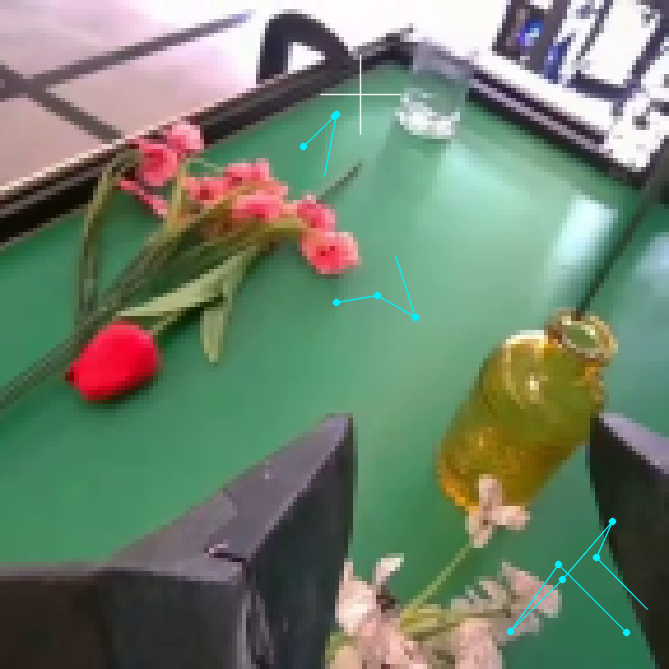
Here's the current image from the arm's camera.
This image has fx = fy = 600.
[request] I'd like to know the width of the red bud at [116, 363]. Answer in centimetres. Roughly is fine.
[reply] My estimate is 5 centimetres.
